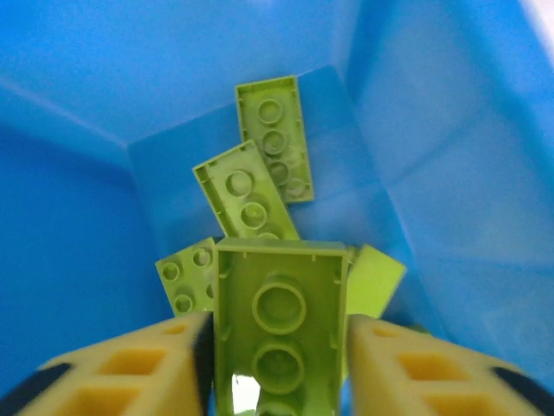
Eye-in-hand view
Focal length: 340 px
**What's the length of the vector from the blue bin at pixel (79,217) to the point at (535,346)? Give it in cm. Format: JSON**
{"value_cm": 15.8}

**When you look at this picture and think about how far things are from the camera, which would you say is nearer, the point at (39,18) or the blue bin at pixel (79,217)? Format: JSON**
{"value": "point at (39,18)"}

**What's the z-distance of the point at (325,109) from the camera? Give it in cm. Format: JSON**
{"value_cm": 18.0}

**distance camera the lime green brick at pixel (277,312)
Give it in cm. Format: JSON**
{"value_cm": 8.5}

**Of the two, the point at (504,233) and the point at (317,16), which one is farther back? Format: JSON**
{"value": "point at (317,16)"}

**Estimate how far from the lens the point at (112,172) is. Give it in cm. Format: JSON**
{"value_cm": 16.9}

**Along the viewing direction, how far away is the point at (346,59)? Give it in cm. Format: JSON**
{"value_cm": 15.9}

